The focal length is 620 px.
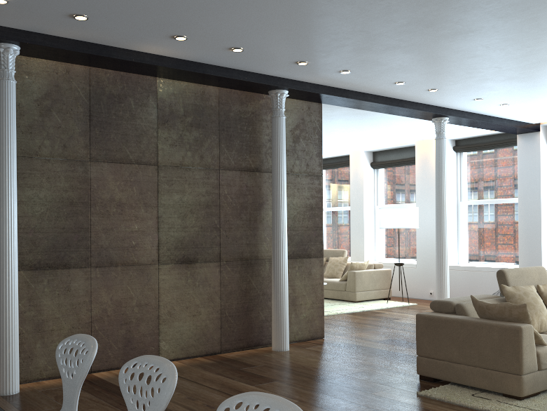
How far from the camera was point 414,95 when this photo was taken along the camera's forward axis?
7800 millimetres

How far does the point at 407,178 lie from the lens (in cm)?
1270

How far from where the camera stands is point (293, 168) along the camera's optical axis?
7.44 meters

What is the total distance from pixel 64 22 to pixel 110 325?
2790 millimetres

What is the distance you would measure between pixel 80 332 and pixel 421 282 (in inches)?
305

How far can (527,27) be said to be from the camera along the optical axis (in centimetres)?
527

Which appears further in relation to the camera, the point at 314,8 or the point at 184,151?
the point at 184,151

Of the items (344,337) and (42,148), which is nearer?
(42,148)

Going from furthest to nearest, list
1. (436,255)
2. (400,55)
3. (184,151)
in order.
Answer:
(436,255) → (184,151) → (400,55)

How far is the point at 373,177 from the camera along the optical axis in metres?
13.3

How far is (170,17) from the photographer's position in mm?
4855

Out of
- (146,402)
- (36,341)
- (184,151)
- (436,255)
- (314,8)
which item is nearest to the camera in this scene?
(146,402)

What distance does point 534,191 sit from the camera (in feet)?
33.5

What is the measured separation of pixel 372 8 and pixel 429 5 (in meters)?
0.42

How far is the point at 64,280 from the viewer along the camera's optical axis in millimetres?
5640

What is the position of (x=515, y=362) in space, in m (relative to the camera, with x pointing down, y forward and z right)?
(1.20, 4.79, 1.85)

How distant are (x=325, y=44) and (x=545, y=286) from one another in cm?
320

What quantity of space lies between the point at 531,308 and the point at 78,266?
13.7ft

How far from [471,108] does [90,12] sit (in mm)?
5728

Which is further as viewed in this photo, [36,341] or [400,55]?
[400,55]

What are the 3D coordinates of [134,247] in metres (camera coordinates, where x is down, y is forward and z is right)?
(0.41, 6.09, -1.38)

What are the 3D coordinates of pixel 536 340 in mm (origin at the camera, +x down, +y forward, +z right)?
(1077, 4994, 2099)

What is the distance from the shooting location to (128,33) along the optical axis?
5220 millimetres
